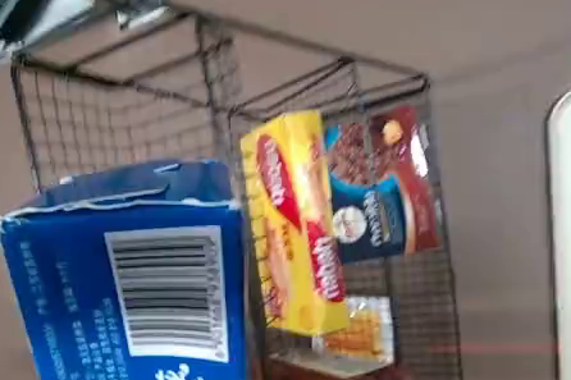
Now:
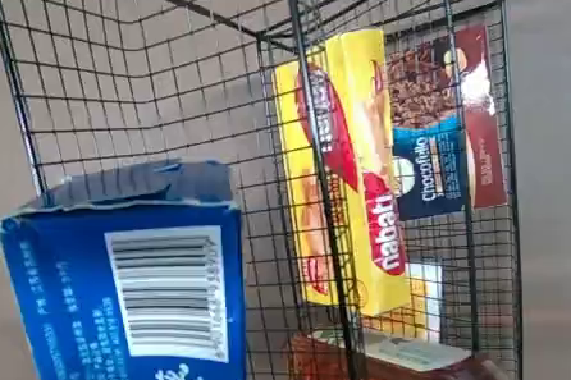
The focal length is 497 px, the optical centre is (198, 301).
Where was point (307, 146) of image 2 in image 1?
[265, 198]
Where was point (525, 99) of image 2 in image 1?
[455, 162]
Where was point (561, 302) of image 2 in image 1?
[497, 334]
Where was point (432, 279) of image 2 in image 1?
[385, 312]
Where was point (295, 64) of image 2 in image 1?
[255, 135]
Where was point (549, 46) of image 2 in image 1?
[471, 122]
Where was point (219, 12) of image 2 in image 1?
[207, 87]
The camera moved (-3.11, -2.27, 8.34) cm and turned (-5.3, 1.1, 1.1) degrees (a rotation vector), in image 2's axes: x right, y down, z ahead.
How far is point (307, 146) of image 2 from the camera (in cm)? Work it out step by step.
Match in image 1: (265, 198)
Lens distortion: small
With the camera's turn undone = (265, 198) rotated by (5.3, -1.1, -1.1) degrees = (254, 148)
Parallax in x = 254 - 307 = -53 px
Pixels from centre = 254 - 198 = 56 px
Depth = (focal length × move right - pixels from centre × move ahead) / parallax = (497 × (-3.11) - 56 × 8.34) / (-53) = (-1545.67 - 467.04) / (-53) = -2012.71 / (-53) = 38.0 cm
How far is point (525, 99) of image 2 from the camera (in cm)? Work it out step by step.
Match in image 1: (455, 162)
Lens distortion: small
With the camera's turn undone = (455, 162) rotated by (5.3, -1.1, -1.1) degrees = (448, 108)
Parallax in x = 448 - 525 = -77 px
Pixels from centre = 448 - 198 = 250 px
Depth = (focal length × move right - pixels from centre × move ahead) / parallax = (497 × (-3.11) - 250 × 8.34) / (-77) = (-1545.67 - 2085) / (-77) = -3630.67 / (-77) = 47.2 cm
